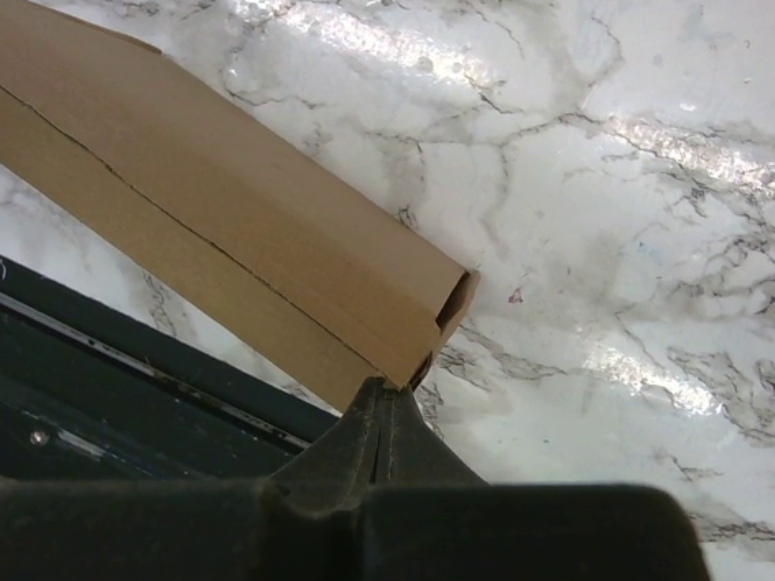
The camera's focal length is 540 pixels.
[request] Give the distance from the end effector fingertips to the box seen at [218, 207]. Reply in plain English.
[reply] It measures 78 millimeters.
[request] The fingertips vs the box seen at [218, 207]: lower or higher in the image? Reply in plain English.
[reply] The fingertips are lower in the image.
